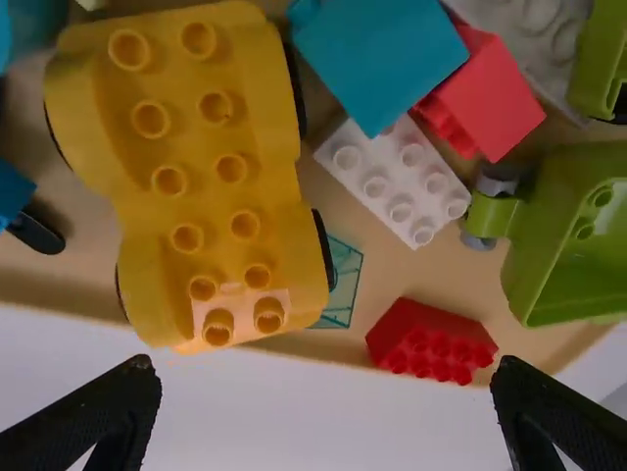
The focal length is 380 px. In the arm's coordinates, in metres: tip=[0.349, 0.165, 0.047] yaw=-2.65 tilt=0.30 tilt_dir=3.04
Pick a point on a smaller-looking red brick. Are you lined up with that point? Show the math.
Smaller-looking red brick: pixel (436, 346)
Going straight down, the gripper lands at: (303, 308)
Error right in the picture ≈ 0.070 m
Error up in the picture ≈ -0.069 m
Picture right, in the arm's axes = (cos(yaw), sin(yaw)) = (cos(-2.65), sin(-2.65)) = (-0.882, -0.472)
Picture up, in the arm's axes = (-sin(yaw), cos(yaw)) = (0.472, -0.882)
Move = error right × picture right + error up × picture up = 0.070 × (-0.882, -0.472) + (-0.069) × (0.472, -0.882) = (-0.094, 0.028) m
Goal = tip + move = (0.349, 0.165) + (-0.094, 0.028) = (0.255, 0.193) m
Length of the move = √((-0.094)² + 0.028²) = 0.098 m
Lined up (within 0.02 m)? 0.098 ≥ 0.02, so no
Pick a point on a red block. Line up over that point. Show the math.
Red block: pixel (505, 93)
Going straight down, the gripper lands at: (303, 308)
Error right in the picture ≈ 0.061 m
Error up in the picture ≈ 0.055 m
Picture right, in the arm's axes = (cos(yaw), sin(yaw)) = (cos(-2.65), sin(-2.65)) = (-0.882, -0.472)
Picture up, in the arm's axes = (-sin(yaw), cos(yaw)) = (0.472, -0.882)
Move = error right × picture right + error up × picture up = 0.061 × (-0.882, -0.472) + 0.055 × (0.472, -0.882) = (-0.028, -0.077) m
Goal = tip + move = (0.349, 0.165) + (-0.028, -0.077) = (0.321, 0.088) m
Length of the move = √((-0.028)² + (-0.077)²) = 0.082 m
Lined up to begin with (within 0.02 m)? 0.082 ≥ 0.02, so no
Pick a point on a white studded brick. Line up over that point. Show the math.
White studded brick: pixel (391, 185)
Going straight down, the gripper lands at: (303, 308)
Error right in the picture ≈ 0.040 m
Error up in the picture ≈ 0.018 m
Picture right, in the arm's axes = (cos(yaw), sin(yaw)) = (cos(-2.65), sin(-2.65)) = (-0.882, -0.472)
Picture up, in the arm's axes = (-sin(yaw), cos(yaw)) = (0.472, -0.882)
Move = error right × picture right + error up × picture up = 0.040 × (-0.882, -0.472) + 0.018 × (0.472, -0.882) = (-0.027, -0.035) m
Goal = tip + move = (0.349, 0.165) + (-0.027, -0.035) = (0.322, 0.130) m
Length of the move = √((-0.027)² + (-0.035)²) = 0.044 m
Lined up to begin with (within 0.02 m)? 0.044 ≥ 0.02, so no
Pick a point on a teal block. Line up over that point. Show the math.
Teal block: pixel (383, 54)
Going straight down, the gripper lands at: (303, 308)
Error right in the picture ≈ 0.027 m
Error up in the picture ≈ 0.065 m
Picture right, in the arm's axes = (cos(yaw), sin(yaw)) = (cos(-2.65), sin(-2.65)) = (-0.882, -0.472)
Picture up, in the arm's axes = (-sin(yaw), cos(yaw)) = (0.472, -0.882)
Move = error right × picture right + error up × picture up = 0.027 × (-0.882, -0.472) + 0.065 × (0.472, -0.882) = (0.007, -0.070) m
Goal = tip + move = (0.349, 0.165) + (0.007, -0.070) = (0.356, 0.095) m
Length of the move = √(0.007² + (-0.070)²) = 0.070 m
Lined up to begin with (within 0.02 m)? 0.070 ≥ 0.02, so no
